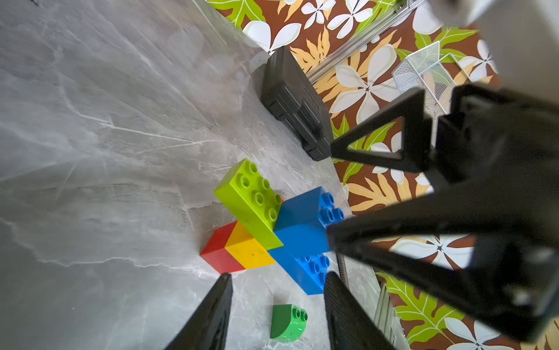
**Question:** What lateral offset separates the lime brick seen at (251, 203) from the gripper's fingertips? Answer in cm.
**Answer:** The side-to-side move that centers the gripper on the lime brick seen at (251, 203) is 1.9 centimetres left.

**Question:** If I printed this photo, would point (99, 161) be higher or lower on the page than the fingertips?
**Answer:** In the photo, point (99, 161) appears higher than the fingertips.

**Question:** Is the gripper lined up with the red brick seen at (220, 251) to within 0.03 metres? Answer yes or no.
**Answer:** no

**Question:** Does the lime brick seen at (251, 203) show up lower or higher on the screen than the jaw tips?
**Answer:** The lime brick seen at (251, 203) is higher in the image.

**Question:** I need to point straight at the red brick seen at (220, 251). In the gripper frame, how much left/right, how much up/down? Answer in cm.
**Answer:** The alignment correction needed for the red brick seen at (220, 251) in gripper coordinates is 5.3 centimetres left and 5.4 centimetres down.

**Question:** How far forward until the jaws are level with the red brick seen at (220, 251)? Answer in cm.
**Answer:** Counting only the direction the gripper points, the red brick seen at (220, 251) is ahead of the jaw tips by 6.8 centimetres.

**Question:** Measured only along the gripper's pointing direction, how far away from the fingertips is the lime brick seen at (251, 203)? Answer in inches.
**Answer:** The along-axis distance from the fingertips to the lime brick seen at (251, 203) works out to 2.1 inches.

